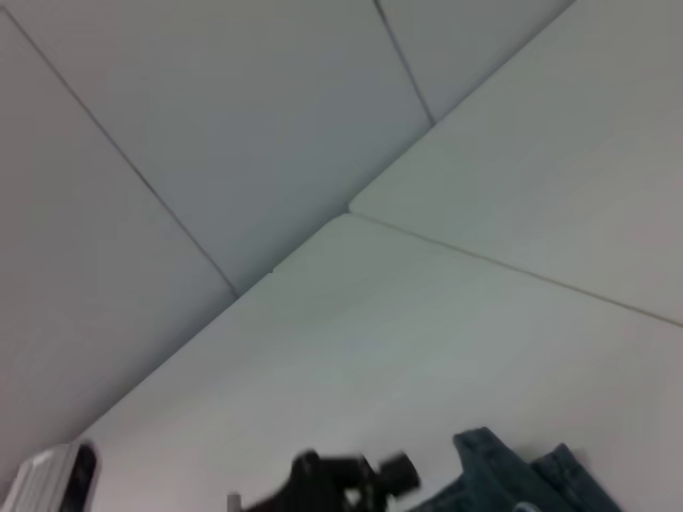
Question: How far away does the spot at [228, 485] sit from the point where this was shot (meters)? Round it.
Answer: 0.62 m

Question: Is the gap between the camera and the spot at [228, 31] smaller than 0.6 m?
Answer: no

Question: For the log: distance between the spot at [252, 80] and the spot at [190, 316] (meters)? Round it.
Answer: 0.32 m

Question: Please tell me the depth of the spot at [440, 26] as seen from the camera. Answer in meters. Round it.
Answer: 0.92 m

